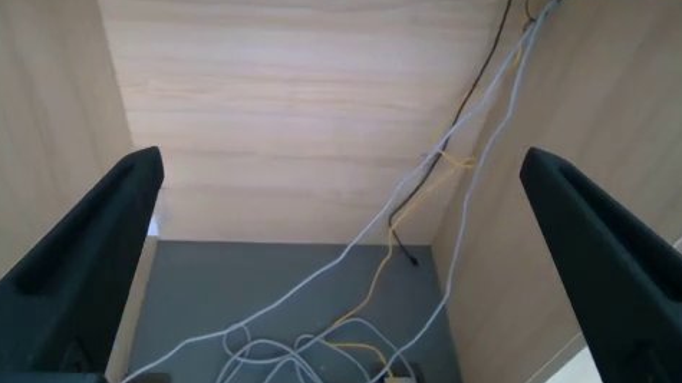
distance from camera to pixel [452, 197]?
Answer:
Its depth is about 119.6 centimetres.
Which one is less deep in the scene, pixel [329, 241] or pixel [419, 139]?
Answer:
That would be pixel [419, 139].
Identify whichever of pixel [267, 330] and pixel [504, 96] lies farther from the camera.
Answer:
Pixel [267, 330] is farther.
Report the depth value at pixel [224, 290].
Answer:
118.3 centimetres, roughly.
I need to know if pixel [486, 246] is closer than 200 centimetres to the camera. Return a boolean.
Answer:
true
